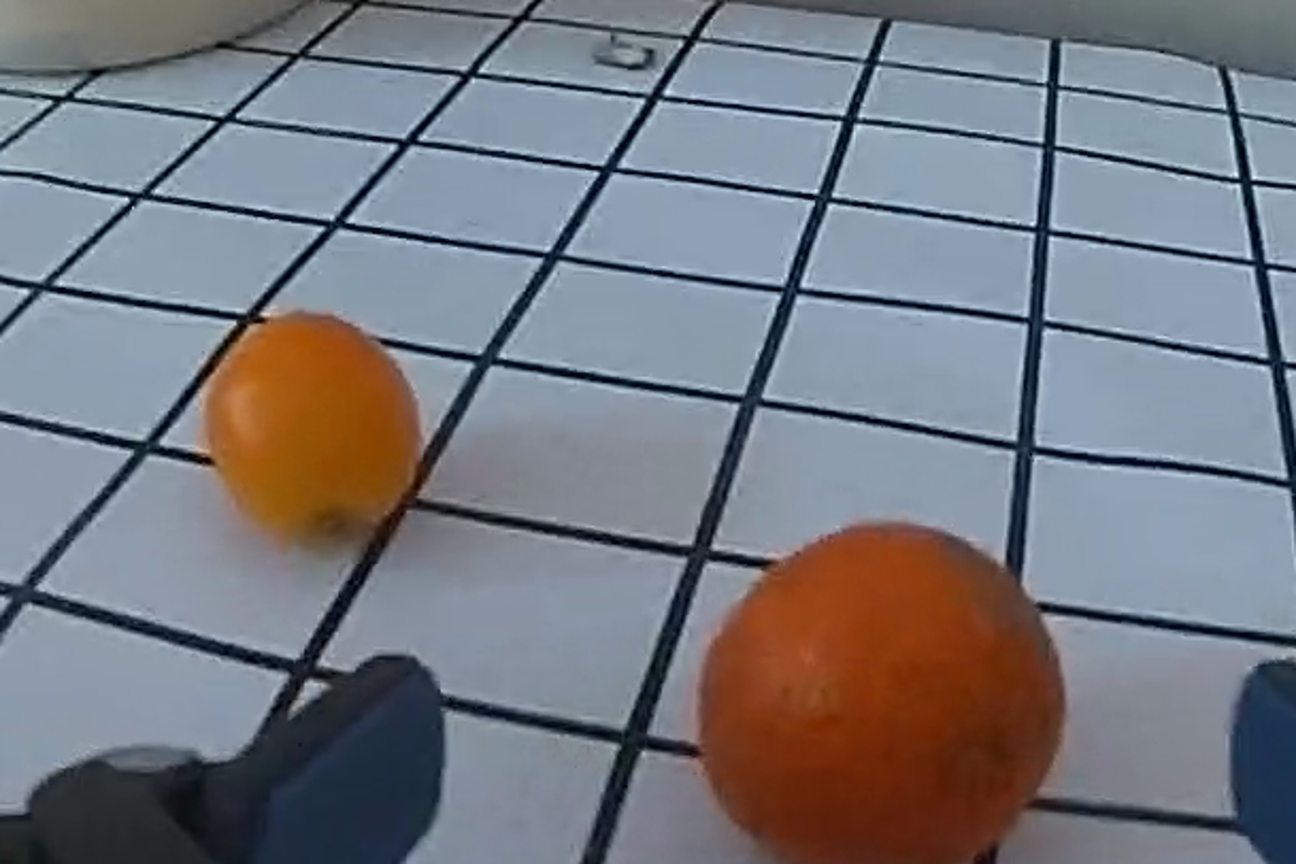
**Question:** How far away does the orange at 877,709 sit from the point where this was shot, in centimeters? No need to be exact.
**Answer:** 17 cm

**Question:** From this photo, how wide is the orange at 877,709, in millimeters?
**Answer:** 40 mm

